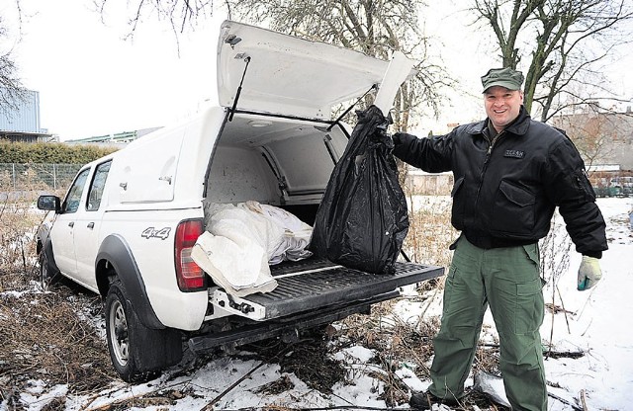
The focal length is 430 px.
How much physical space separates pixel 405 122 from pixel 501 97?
536 centimetres

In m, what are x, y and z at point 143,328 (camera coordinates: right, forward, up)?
(-1.16, 2.88, -0.83)

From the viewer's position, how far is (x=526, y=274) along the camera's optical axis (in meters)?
2.53

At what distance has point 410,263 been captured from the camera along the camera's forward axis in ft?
11.0

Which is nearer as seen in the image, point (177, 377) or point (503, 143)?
point (503, 143)

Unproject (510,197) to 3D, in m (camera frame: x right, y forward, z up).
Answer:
(1.12, 2.48, 0.05)

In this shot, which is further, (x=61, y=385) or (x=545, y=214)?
(x=61, y=385)

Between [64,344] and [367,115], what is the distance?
329 centimetres

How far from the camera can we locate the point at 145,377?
308 cm

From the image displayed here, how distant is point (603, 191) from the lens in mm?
29672

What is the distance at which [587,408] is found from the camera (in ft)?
9.13

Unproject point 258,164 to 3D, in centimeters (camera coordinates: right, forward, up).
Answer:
(-62, 459, 44)

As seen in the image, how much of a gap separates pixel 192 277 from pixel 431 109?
955 centimetres

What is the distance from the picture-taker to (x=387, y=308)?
4.75 metres

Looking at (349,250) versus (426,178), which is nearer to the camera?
(349,250)

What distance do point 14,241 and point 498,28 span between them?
12.7m

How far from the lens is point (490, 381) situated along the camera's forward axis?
3.01m

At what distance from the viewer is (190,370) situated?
3324 mm

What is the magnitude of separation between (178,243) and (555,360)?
3153 millimetres

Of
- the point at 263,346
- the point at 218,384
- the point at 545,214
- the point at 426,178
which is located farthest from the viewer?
the point at 426,178

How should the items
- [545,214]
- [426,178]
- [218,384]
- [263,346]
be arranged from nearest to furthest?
1. [545,214]
2. [218,384]
3. [263,346]
4. [426,178]

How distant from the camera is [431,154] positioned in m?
3.10

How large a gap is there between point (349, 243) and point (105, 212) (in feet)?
6.93
